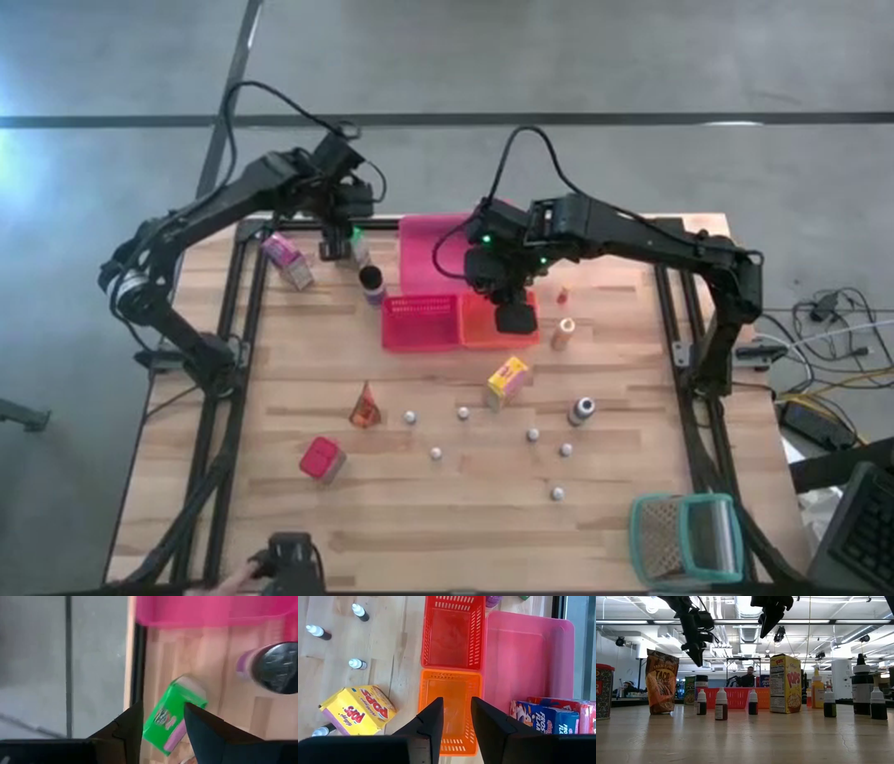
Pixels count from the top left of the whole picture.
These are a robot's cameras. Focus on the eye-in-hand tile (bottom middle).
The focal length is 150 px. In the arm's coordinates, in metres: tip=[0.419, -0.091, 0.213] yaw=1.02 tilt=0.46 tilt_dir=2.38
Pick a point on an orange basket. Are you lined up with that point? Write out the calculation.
Orange basket: at (449, 712)
Spot straight below the gripper: (441, 697)
Gap right in the image ~ 0.019 m
Gap up in the image ~ -0.032 m
Image right, in the arm's axes = (cos(yaw), sin(yaw)) = (cos(1.02), sin(1.02)) = (0.523, 0.852)
Image up, in the arm's axes = (-sin(yaw), cos(yaw)) = (-0.852, 0.523)
Move = gap right * image right + gap up * image up = 0.019 * (0.523, 0.852) + (-0.032) * (-0.852, 0.523) = (0.037, -0.001) m
New position = tip + move = (0.419, -0.091) + (0.037, -0.001) = (0.456, -0.092) m
Distance to move = sqrt(0.037**2 + (-0.001)**2) = 0.037 m
Lined up (within 0.02 m)? 0.037 >= 0.02, so no
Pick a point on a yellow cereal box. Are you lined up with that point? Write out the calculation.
Yellow cereal box: at (357, 709)
Spot straight below the gripper: (441, 697)
Gap right in the image ~ -0.114 m
Gap up in the image ~ -0.013 m
Image right, in the arm's axes = (cos(yaw), sin(yaw)) = (cos(1.02), sin(1.02)) = (0.523, 0.852)
Image up, in the arm's axes = (-sin(yaw), cos(yaw)) = (-0.852, 0.523)
Move = gap right * image right + gap up * image up = -0.114 * (0.523, 0.852) + (-0.013) * (-0.852, 0.523) = (-0.049, -0.104) m
New position = tip + move = (0.419, -0.091) + (-0.049, -0.104) = (0.370, -0.195) m
Distance to move = sqrt((-0.049)**2 + (-0.104)**2) = 0.115 m
Lined up (within 0.02 m)? 0.115 >= 0.02, so no
